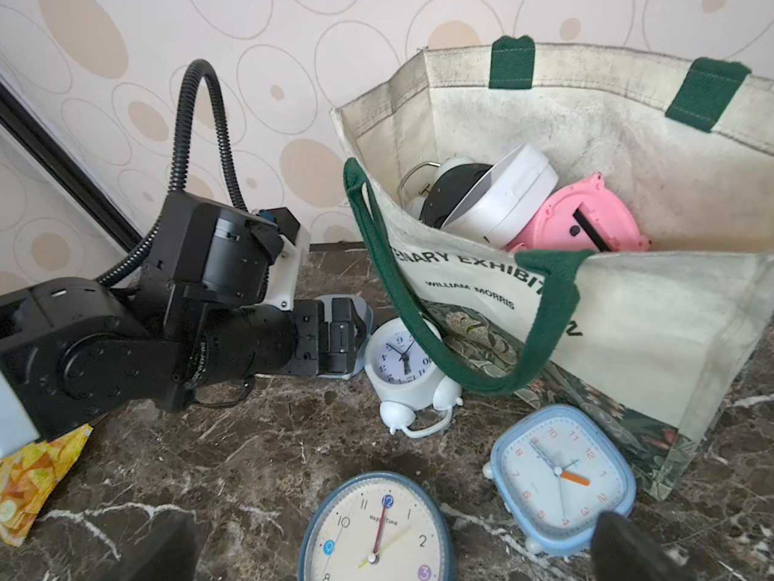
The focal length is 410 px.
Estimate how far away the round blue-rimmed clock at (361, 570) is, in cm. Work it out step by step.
True size: about 12.4 cm
Edges: (299, 570), (455, 570)
Apparent size = 455 - 299 = 156 px
Depth = focal length * true size / apparent size = 410 * 12.4 / 156 = 32.6 cm
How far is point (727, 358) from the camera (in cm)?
20.2
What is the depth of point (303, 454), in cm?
42.6
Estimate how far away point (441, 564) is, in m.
0.30
